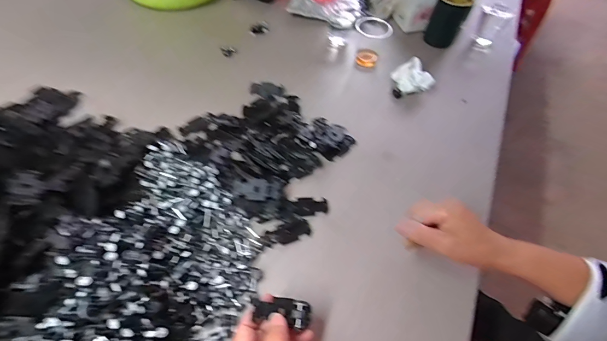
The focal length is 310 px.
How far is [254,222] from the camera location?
1.416ft

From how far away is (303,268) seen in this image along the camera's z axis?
402mm

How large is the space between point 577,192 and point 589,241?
21.8 cm

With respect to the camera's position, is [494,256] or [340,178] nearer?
[494,256]

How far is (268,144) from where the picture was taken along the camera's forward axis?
0.496 metres

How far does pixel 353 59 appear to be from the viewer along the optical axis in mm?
664

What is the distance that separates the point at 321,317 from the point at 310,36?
578 millimetres

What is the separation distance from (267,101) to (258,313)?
0.369 metres

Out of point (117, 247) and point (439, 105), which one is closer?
point (117, 247)

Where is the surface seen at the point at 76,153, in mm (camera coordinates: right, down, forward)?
(-326, -24, 444)

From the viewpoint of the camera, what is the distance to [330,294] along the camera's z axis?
38.6 centimetres

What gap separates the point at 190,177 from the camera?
44.7 centimetres

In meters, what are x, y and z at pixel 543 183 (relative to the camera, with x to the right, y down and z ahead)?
(1.134, 0.063, 1.463)

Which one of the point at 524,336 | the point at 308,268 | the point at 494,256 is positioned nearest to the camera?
the point at 494,256

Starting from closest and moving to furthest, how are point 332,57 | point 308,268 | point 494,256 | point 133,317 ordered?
point 133,317 < point 494,256 < point 308,268 < point 332,57

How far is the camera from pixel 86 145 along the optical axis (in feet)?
1.512

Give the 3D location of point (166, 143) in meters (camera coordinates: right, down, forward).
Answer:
(-0.214, -0.042, 0.484)

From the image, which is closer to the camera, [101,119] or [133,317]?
[133,317]

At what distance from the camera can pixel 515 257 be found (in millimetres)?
346

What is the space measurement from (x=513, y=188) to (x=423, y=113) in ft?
3.789

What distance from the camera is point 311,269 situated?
0.402 meters

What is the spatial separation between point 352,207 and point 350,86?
30.8 cm

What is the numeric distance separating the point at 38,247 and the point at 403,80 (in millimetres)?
607
